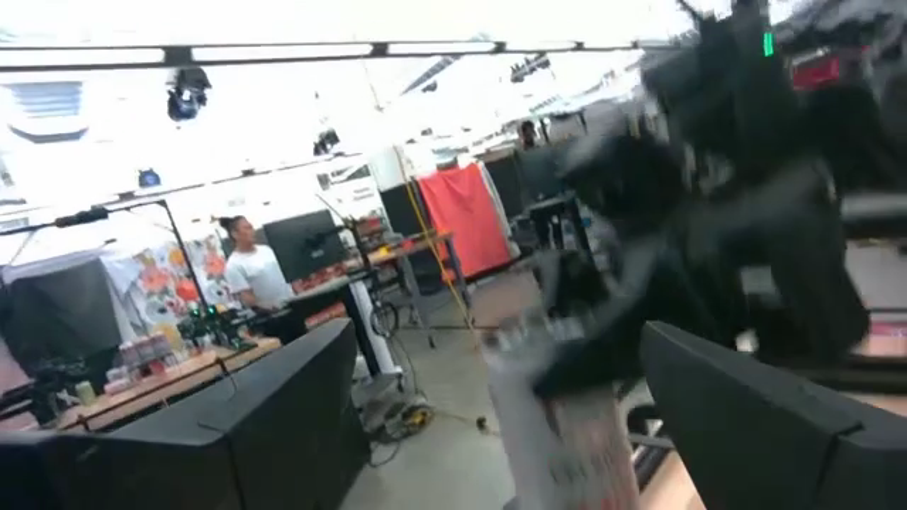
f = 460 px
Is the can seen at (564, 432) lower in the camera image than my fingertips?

Yes

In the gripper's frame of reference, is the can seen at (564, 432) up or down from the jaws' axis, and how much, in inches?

3.1 in down

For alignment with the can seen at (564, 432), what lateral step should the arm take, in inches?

1.4 in right

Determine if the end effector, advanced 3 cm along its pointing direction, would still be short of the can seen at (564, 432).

Yes

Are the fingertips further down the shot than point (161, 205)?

Yes

